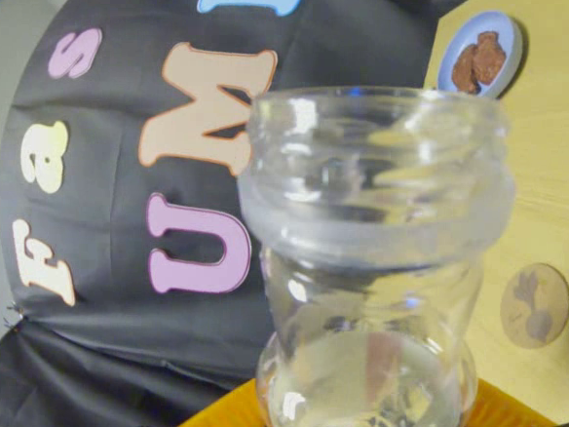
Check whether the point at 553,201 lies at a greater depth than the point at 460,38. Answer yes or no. No
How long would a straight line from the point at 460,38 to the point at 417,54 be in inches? 8.3 inches
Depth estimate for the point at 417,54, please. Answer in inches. 26.1 inches
